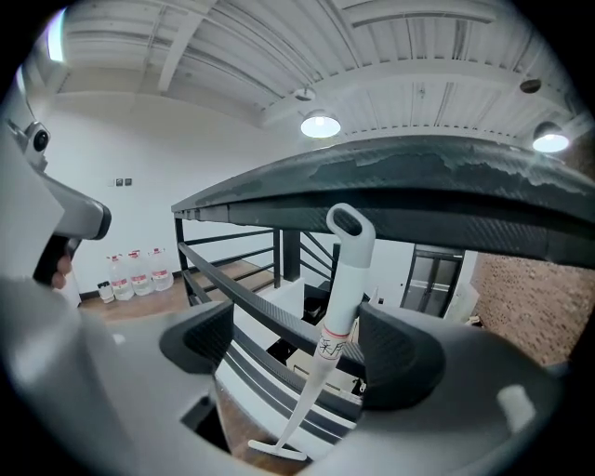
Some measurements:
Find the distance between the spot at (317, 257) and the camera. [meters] 2.178 m
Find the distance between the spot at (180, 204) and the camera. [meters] 0.497 m
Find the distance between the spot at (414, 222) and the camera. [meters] 0.077 m
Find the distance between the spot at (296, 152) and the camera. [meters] 3.346 m
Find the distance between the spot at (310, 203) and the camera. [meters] 0.128 m
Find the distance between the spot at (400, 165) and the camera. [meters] 0.071 m
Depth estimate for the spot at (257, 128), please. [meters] 2.357 m
